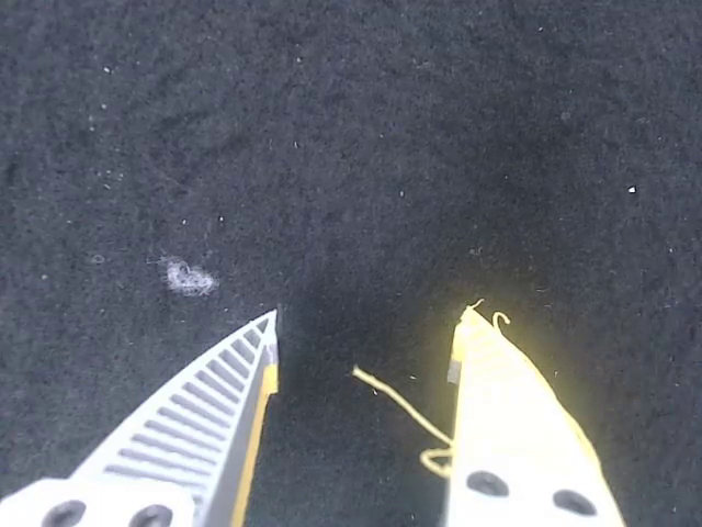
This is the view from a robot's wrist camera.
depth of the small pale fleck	0.14 m
